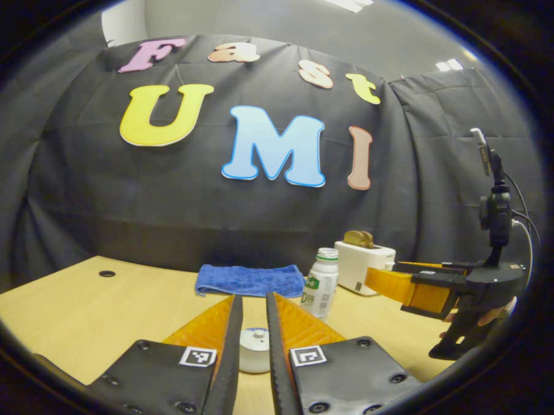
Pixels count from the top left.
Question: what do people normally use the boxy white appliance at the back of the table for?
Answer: it's normally used for toasting slices of bread.

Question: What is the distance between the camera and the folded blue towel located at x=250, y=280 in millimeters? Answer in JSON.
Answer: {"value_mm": 561}

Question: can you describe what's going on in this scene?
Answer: a gripper with orange and black fingers is reaching over a light wooden table, with a second similar gripper off to the right. on the table there's a blue towel, a bottle-shaped can and a white toaster. behind it all hangs a dark cloth with big colorful letters on it.

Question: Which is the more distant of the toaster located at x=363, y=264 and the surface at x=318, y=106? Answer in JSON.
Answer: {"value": "surface at x=318, y=106"}

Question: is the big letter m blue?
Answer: yes, it's light blue

